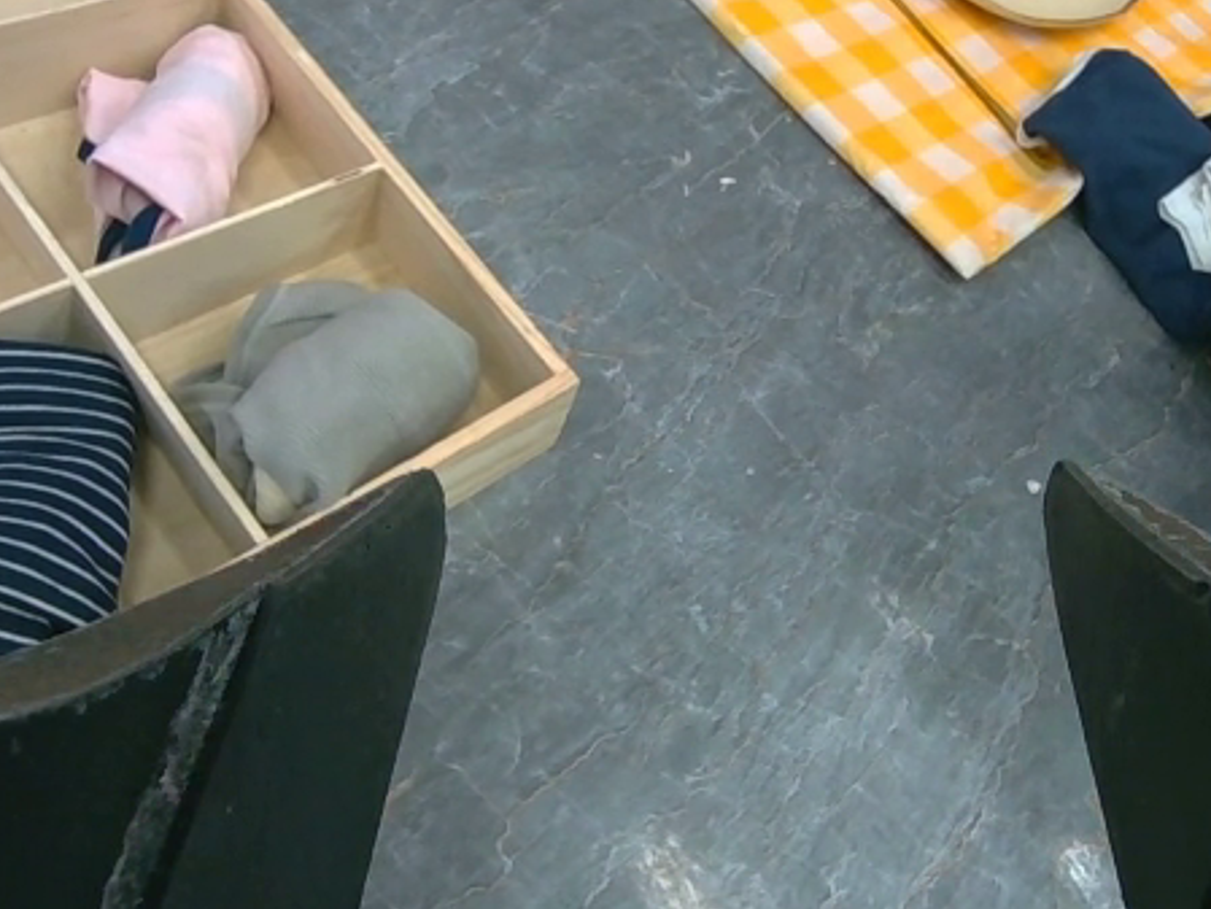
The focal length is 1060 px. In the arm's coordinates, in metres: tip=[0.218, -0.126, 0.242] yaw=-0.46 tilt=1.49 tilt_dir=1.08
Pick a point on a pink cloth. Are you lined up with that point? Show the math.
Pink cloth: pixel (173, 136)
Where the gripper would land, going straight down: (516, 826)
Error right in the picture: about -0.153 m
Error up in the picture: about 0.205 m
Picture right, in the arm's axes = (cos(yaw), sin(yaw)) = (cos(-0.46), sin(-0.46)) = (0.896, -0.444)
Picture up, in the arm's axes = (-sin(yaw), cos(yaw)) = (0.444, 0.896)
Move = error right * picture right + error up * picture up = -0.153 * (0.896, -0.444) + 0.205 * (0.444, 0.896) = (-0.046, 0.252) m
Target = tip + move = (0.218, -0.126) + (-0.046, 0.252) = (0.172, 0.126) m
Length of the move = sqrt((-0.046)^2 + 0.252^2) = 0.256 m
Lined up (within 0.02 m)? 0.256 >= 0.02, so no
